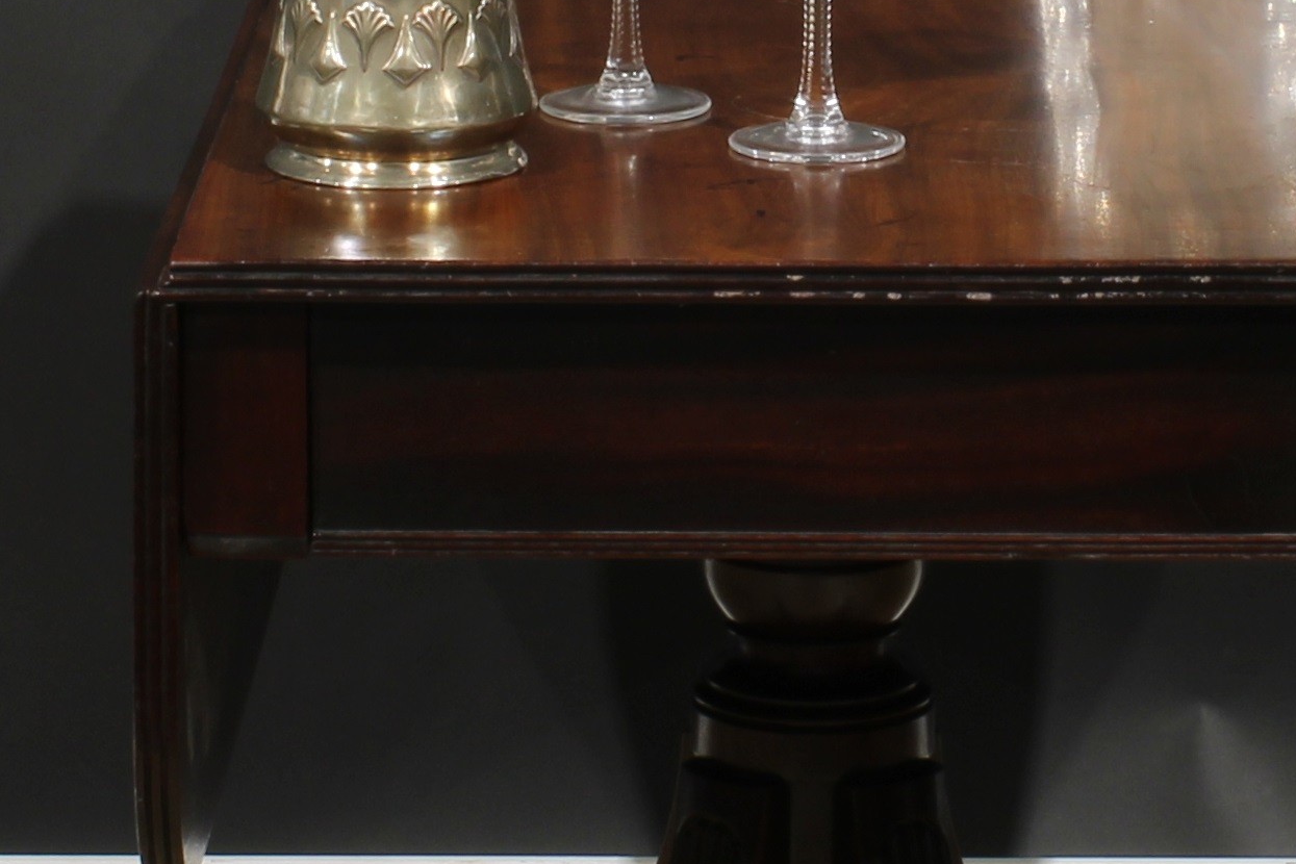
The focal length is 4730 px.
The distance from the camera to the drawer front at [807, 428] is 179 cm.
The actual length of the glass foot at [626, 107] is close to 7 cm.
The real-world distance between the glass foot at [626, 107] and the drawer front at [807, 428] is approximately 19 cm.
